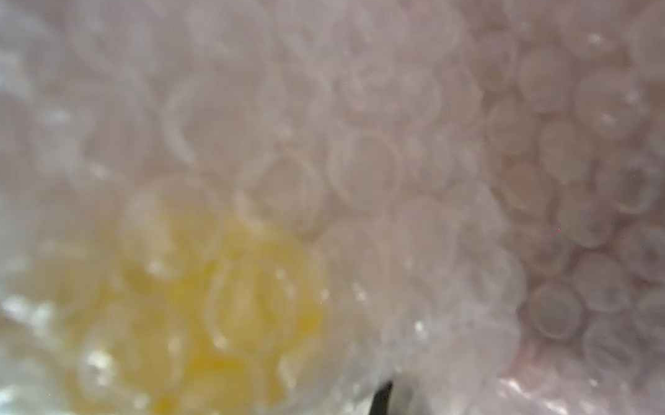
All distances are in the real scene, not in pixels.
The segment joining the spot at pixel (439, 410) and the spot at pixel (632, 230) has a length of two inches.
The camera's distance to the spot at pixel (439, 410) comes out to four inches.
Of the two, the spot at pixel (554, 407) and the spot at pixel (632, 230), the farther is the spot at pixel (554, 407).
